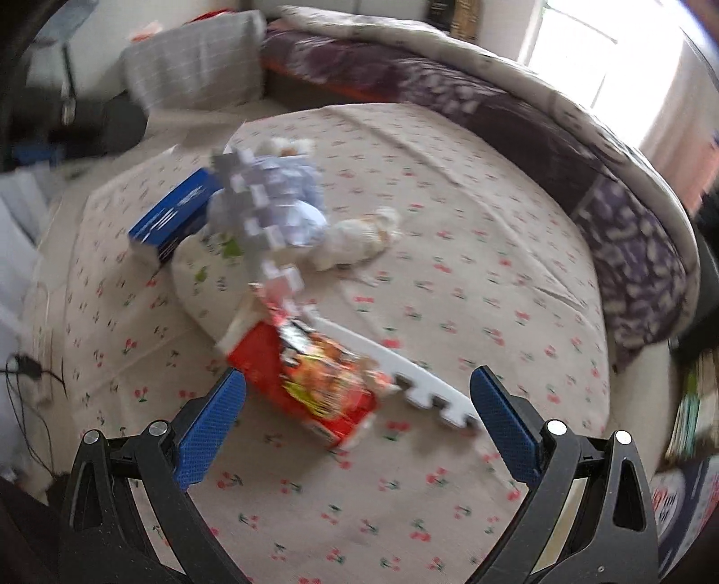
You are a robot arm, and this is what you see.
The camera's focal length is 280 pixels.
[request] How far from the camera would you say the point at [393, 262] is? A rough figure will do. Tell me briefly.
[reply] Around 0.24 metres.
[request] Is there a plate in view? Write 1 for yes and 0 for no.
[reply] 0
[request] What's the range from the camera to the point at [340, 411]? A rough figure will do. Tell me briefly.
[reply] Roughly 0.13 metres from the viewpoint.
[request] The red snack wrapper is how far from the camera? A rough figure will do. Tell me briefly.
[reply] Roughly 0.13 metres from the viewpoint.
